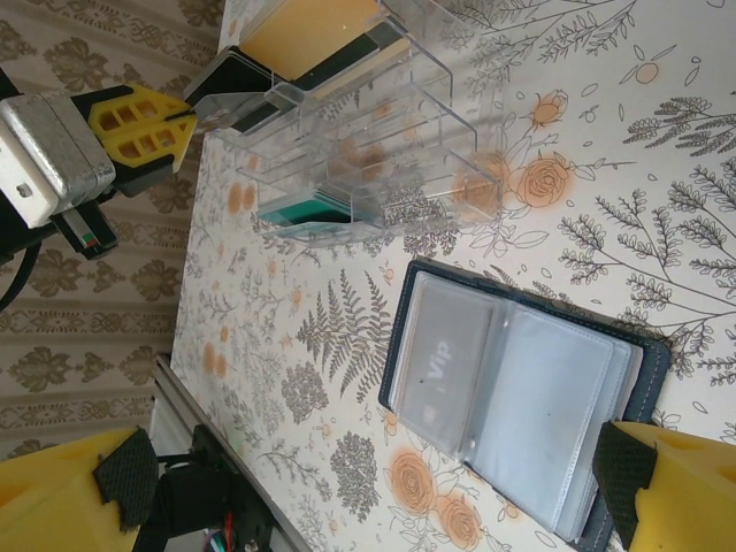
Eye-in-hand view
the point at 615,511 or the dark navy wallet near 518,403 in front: the point at 615,511
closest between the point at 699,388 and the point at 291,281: the point at 699,388
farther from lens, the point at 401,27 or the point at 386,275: the point at 386,275
